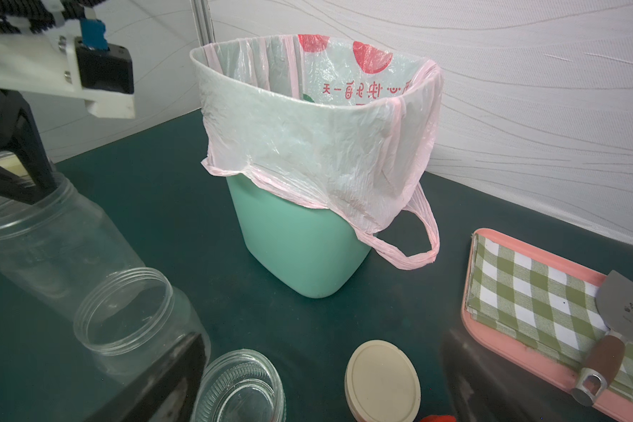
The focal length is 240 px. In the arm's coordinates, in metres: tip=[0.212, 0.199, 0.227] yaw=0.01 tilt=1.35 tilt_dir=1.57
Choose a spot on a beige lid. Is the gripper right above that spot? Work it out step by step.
Beige lid: at (382, 382)
Going straight down, the gripper lands: below the image
Error right in the image ≈ 0.081 m
Error up in the image ≈ 0.051 m
Image right, in the arm's axes = (cos(yaw), sin(yaw)) = (cos(0.01), sin(0.01)) = (1.000, 0.010)
Image up, in the arm's axes = (-sin(yaw), cos(yaw)) = (-0.010, 1.000)
Move = error right × image right + error up × image up = 0.081 × (1.000, 0.010) + 0.051 × (-0.010, 1.000) = (0.080, 0.052) m
New position = tip + move = (0.212, 0.199) + (0.080, 0.052) = (0.292, 0.251) m
Distance to move = √(0.080² + 0.052²) = 0.095 m
Lined up (within 0.02 m)? 0.095 ≥ 0.02, so no
